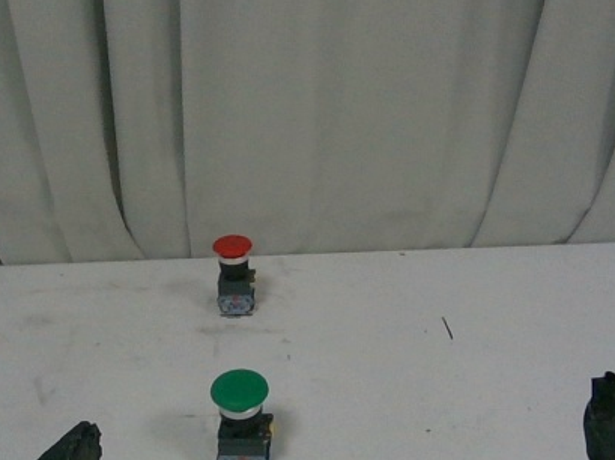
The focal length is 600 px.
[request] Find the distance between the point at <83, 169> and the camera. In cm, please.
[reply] 62.5 centimetres.
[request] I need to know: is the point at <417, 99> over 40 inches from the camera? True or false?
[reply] False.
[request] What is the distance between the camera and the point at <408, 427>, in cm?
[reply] 46.1 centimetres.
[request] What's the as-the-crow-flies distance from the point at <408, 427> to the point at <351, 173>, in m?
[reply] 0.294 metres.
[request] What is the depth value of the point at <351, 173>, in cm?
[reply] 65.9 centimetres.
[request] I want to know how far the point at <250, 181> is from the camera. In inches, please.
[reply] 25.7 inches.
